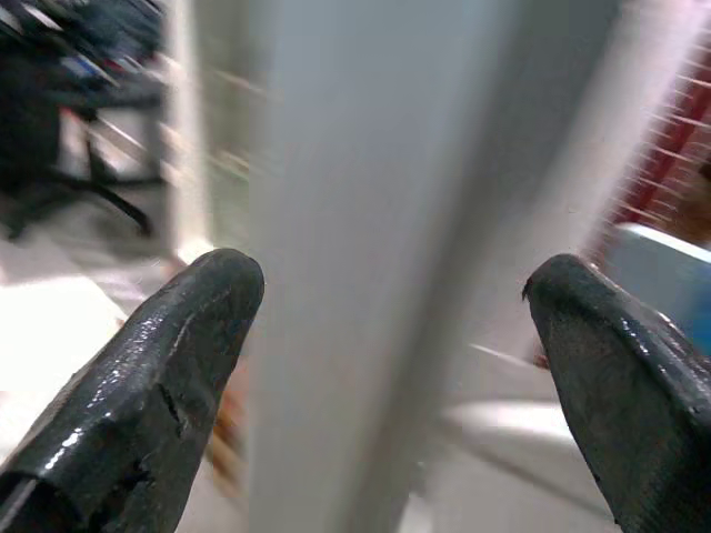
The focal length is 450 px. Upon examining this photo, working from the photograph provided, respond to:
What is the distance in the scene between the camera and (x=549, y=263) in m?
0.103

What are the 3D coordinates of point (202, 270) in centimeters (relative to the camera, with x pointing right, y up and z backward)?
(-2.9, -0.2, -8.4)

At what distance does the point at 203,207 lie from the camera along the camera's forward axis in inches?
38.48

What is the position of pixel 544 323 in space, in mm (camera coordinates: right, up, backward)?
(39, -13, -91)

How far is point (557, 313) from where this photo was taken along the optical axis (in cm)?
8.5

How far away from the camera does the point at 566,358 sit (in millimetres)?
84

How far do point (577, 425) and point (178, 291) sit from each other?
0.076 meters

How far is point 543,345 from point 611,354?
0.023 meters

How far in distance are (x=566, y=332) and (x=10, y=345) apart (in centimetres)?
123.1

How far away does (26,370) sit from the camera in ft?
3.116

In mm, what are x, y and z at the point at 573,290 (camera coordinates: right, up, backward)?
(41, -6, -83)

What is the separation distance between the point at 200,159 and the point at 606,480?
95.4 cm

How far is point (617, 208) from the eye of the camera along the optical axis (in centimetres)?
83.2

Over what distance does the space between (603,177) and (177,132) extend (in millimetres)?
823

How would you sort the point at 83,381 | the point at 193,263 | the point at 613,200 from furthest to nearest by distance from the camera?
the point at 613,200, the point at 193,263, the point at 83,381

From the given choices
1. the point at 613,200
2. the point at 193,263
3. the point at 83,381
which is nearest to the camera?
the point at 83,381

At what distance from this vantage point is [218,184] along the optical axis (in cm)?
96.4

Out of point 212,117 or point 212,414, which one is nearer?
point 212,414

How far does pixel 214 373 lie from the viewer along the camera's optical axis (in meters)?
0.077

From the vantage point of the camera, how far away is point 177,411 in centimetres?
6.4

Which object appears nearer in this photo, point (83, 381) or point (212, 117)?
point (83, 381)

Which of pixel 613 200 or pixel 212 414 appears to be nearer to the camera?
pixel 212 414
